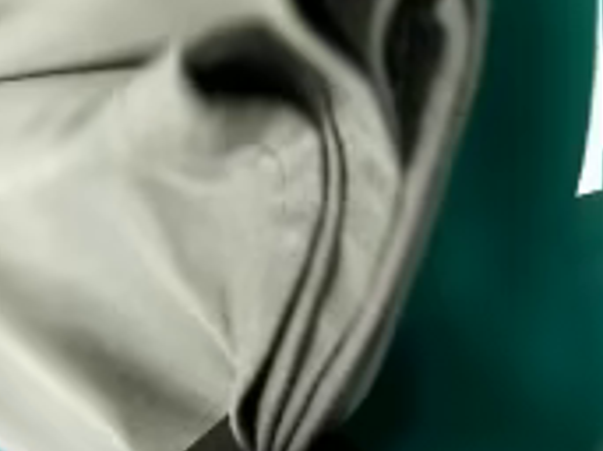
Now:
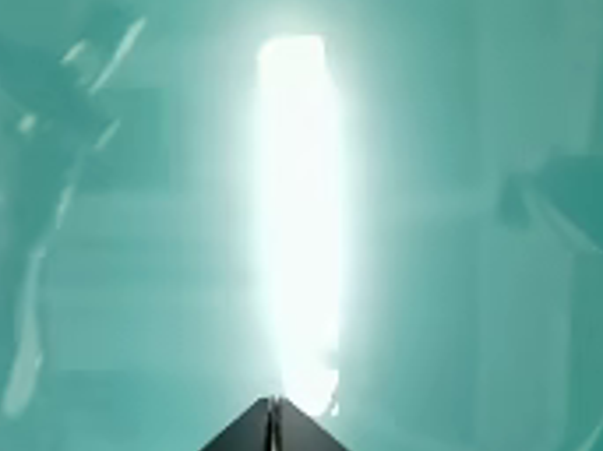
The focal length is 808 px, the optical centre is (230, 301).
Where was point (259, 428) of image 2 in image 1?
on the gripper
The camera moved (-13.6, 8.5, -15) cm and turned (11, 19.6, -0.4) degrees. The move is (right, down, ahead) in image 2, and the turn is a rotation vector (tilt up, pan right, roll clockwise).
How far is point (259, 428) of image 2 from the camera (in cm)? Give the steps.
Match in image 1: it moves with the camera, so can't triangulate
Estimated depth ~ 15.2 cm
